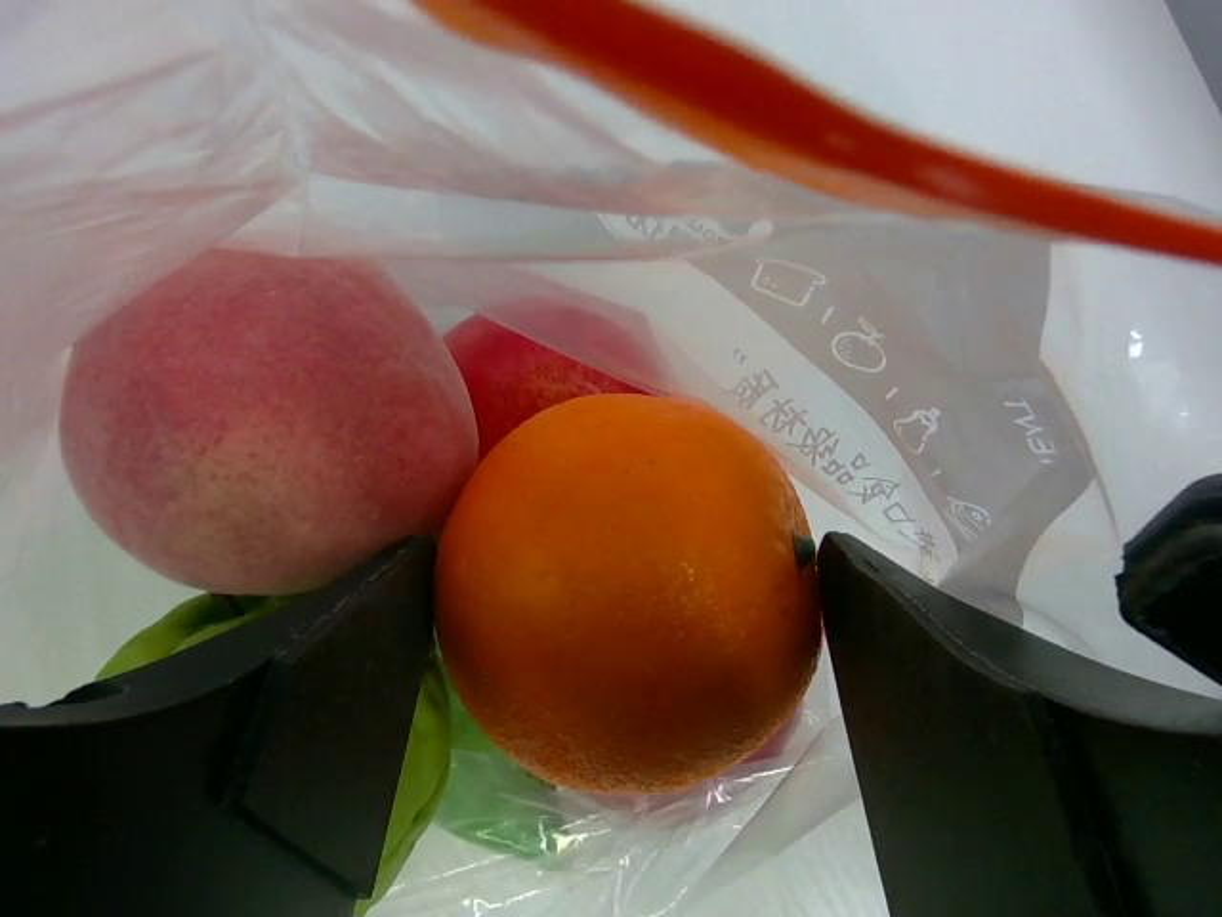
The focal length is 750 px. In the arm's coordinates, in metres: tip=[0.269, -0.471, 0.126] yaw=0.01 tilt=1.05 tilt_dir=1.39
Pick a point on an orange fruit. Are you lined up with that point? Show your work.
Orange fruit: at (631, 631)
Where the gripper would land if it went straight down: (625, 555)
Offset right in the picture ~ -0.008 m
Offset up in the picture ~ -0.012 m
Picture right, in the arm's axes = (cos(yaw), sin(yaw)) = (cos(0.01), sin(0.01)) = (1.000, 0.010)
Picture up, in the arm's axes = (-sin(yaw), cos(yaw)) = (-0.010, 1.000)
Move = offset right * picture right + offset up * picture up = -0.008 * (1.000, 0.010) + (-0.012) * (-0.010, 1.000) = (-0.008, -0.012) m
Target = tip + move = (0.269, -0.471) + (-0.008, -0.012) = (0.261, -0.483) m
Distance to move = sqrt((-0.008)**2 + (-0.012)**2) = 0.014 m
Lined up (within 0.02 m)? 0.014 < 0.02, so yes
